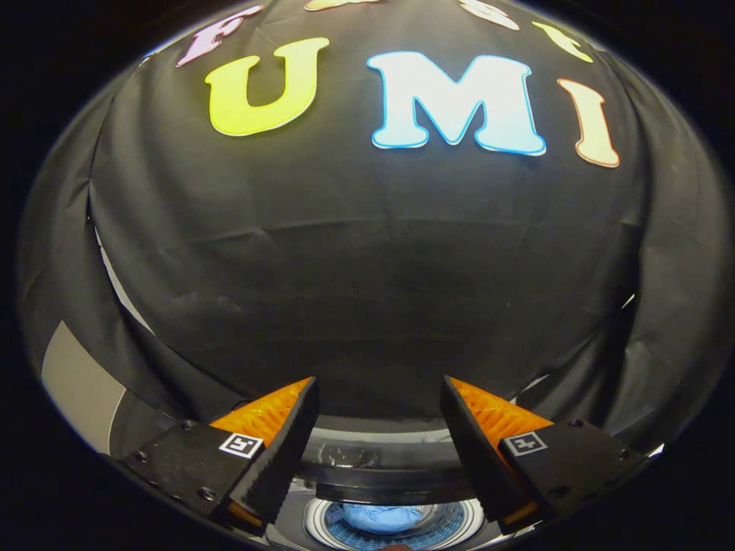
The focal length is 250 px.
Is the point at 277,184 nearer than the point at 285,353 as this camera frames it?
Yes

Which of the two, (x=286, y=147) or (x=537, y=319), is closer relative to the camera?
(x=286, y=147)

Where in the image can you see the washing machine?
[385,478]

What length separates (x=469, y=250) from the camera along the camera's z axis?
517 mm

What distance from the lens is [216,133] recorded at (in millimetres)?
417

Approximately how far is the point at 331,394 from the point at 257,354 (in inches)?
11.16

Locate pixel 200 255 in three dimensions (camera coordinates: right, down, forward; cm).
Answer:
(-46.3, -6.6, 56.5)

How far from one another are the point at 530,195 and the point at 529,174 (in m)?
0.05

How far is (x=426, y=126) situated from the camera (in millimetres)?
394

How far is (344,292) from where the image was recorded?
625 millimetres

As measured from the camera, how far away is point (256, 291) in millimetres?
640

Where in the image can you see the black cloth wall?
[362, 283]

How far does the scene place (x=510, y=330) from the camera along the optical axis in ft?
1.94

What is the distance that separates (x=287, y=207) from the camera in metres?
0.53

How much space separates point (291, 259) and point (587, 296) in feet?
2.80

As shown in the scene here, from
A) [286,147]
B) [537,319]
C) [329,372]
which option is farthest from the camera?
[329,372]

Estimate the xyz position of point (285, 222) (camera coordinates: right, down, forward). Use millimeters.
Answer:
(-196, -144, 550)

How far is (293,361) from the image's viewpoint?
0.71 metres

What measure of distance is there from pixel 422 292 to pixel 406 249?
131 mm
